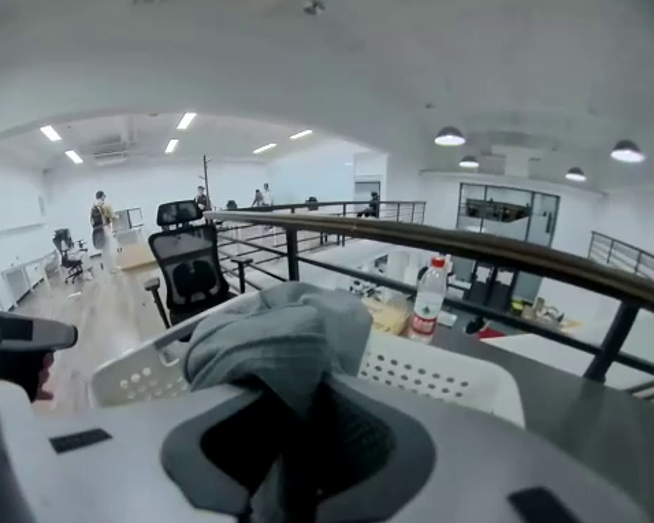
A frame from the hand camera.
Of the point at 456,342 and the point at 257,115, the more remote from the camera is the point at 257,115.
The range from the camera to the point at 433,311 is 469 mm.
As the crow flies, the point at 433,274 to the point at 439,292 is 46 mm.
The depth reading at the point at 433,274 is 463 mm.
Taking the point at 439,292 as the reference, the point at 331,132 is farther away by 2607 mm.
